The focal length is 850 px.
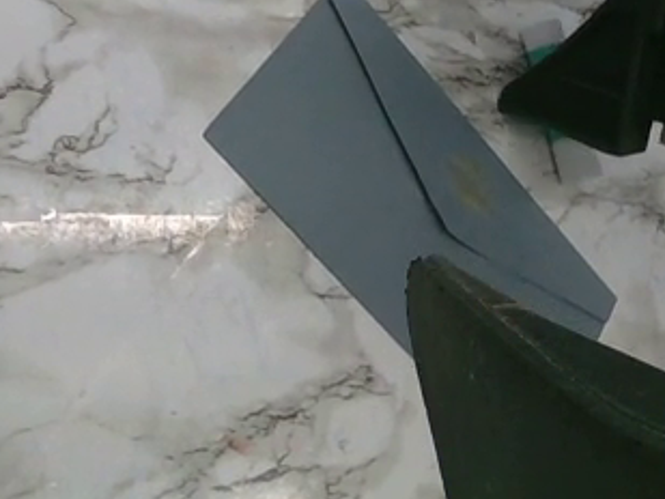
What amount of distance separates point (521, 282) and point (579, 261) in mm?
47

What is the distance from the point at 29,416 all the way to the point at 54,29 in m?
0.139

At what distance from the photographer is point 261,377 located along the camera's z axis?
0.334m

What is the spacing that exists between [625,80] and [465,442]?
27.5 cm

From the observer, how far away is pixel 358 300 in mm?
366

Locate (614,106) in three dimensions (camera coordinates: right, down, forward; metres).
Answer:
(0.118, -0.061, 0.373)

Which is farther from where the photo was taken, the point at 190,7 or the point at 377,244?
the point at 377,244

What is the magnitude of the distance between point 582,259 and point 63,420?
0.279 m

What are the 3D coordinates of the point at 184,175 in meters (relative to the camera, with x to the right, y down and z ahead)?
(-0.058, -0.029, 0.323)

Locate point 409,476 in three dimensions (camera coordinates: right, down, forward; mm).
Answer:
(31, 95, 373)

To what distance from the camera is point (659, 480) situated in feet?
0.249

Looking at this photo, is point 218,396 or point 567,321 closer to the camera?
point 218,396

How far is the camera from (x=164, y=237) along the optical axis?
1.034 feet

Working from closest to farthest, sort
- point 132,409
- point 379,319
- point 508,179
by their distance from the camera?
1. point 132,409
2. point 379,319
3. point 508,179

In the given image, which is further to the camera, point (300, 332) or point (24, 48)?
point (300, 332)

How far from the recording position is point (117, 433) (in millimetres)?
297

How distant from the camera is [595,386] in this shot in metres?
0.093

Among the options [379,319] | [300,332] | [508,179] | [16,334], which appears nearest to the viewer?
[16,334]

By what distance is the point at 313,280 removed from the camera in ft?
1.160

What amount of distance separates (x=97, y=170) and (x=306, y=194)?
0.092 metres

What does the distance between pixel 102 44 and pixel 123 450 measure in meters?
0.150

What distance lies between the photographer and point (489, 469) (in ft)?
0.381

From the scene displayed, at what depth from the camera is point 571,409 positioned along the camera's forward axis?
9.1cm
